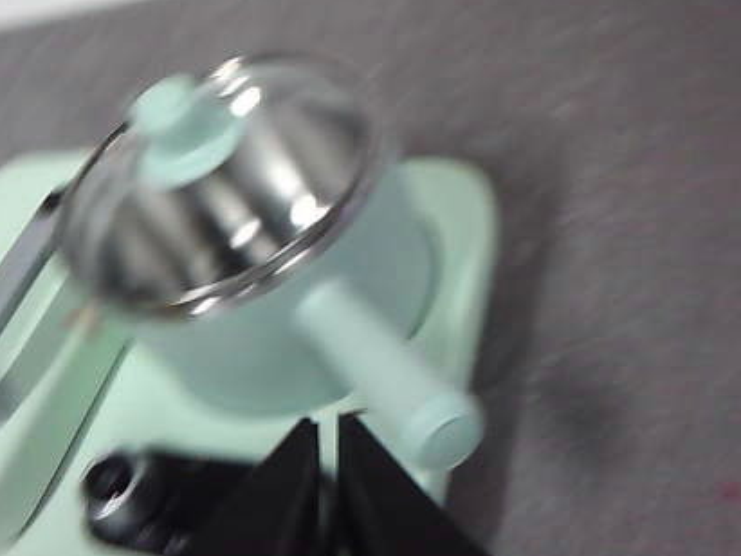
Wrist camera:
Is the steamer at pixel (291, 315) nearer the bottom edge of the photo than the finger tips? no
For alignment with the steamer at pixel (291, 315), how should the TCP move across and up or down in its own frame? 1.4 centimetres left, 6.7 centimetres down
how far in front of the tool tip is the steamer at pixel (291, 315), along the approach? 18.2 centimetres
